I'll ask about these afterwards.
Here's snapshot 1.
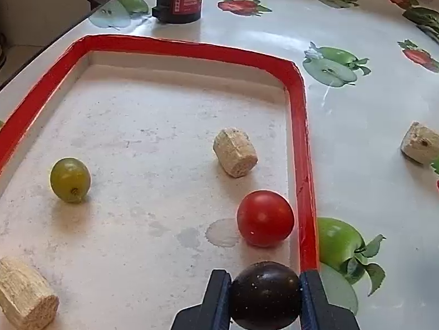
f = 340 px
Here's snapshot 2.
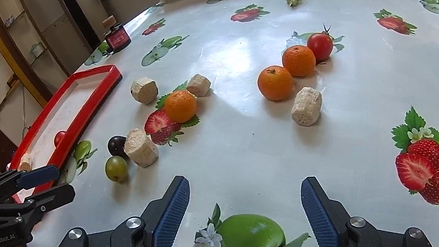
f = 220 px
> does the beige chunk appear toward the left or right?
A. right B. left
A
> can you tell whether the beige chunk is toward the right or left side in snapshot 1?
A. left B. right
A
